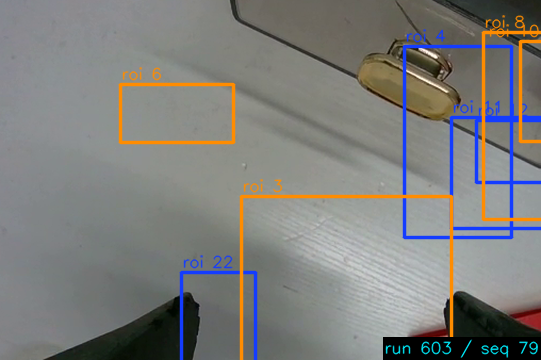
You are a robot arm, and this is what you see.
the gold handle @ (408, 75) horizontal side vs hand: right
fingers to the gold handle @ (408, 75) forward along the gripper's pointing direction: 2.2 inches
